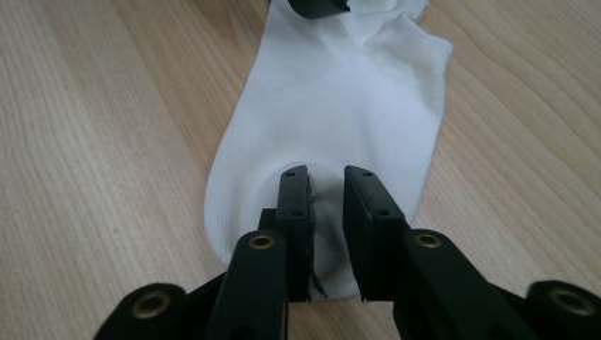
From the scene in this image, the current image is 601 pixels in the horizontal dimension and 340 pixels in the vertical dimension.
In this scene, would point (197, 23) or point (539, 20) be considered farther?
point (539, 20)

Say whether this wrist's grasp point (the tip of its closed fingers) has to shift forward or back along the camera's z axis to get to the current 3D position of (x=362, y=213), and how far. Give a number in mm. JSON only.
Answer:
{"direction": "back", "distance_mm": 38}

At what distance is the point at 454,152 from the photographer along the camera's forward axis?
5.12 inches

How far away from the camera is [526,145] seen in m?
0.135

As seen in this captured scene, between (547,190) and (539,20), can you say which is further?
(539,20)

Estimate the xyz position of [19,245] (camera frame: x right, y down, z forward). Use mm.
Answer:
(-92, 25, 100)

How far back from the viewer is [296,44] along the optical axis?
139 millimetres

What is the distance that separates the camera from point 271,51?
13.7cm

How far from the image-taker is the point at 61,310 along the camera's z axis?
3.74 inches

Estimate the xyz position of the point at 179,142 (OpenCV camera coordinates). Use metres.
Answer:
(-0.047, -0.011, 0.119)

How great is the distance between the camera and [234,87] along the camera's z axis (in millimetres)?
130

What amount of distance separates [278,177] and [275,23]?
83 mm

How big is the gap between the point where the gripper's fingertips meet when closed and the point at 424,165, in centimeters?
4.5

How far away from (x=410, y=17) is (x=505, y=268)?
0.394 feet

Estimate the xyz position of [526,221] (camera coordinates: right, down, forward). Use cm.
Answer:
(9.0, 2.1, 12.2)

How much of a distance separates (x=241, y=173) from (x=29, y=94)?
95 millimetres

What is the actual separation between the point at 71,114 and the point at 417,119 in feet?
0.459

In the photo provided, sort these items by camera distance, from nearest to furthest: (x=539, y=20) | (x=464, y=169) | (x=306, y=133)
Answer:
1. (x=306, y=133)
2. (x=464, y=169)
3. (x=539, y=20)

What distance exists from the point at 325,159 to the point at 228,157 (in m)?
0.033

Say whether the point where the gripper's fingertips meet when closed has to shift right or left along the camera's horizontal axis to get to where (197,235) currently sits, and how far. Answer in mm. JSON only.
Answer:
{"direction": "left", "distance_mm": 44}

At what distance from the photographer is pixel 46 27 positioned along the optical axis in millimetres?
131

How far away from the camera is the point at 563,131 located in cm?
14.0

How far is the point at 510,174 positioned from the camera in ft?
0.423

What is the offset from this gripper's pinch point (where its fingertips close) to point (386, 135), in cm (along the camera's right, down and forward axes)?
(2.3, -1.9, 0.2)

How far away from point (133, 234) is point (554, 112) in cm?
18.7

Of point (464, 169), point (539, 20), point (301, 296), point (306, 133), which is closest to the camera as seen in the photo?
point (301, 296)

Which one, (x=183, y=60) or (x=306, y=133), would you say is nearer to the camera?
(x=306, y=133)
